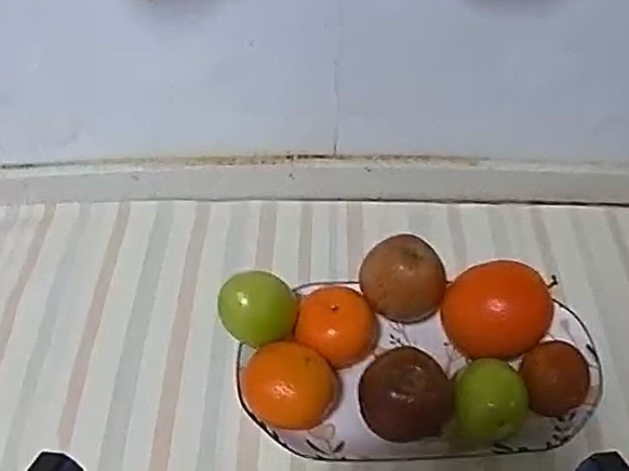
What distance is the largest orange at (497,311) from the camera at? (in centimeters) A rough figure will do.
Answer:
45 centimeters
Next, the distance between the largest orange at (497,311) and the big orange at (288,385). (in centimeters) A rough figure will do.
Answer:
15 centimeters
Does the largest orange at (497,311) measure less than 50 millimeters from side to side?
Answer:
No
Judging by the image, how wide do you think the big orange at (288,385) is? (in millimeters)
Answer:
64 millimeters
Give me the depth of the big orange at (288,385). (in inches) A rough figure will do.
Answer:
17 inches
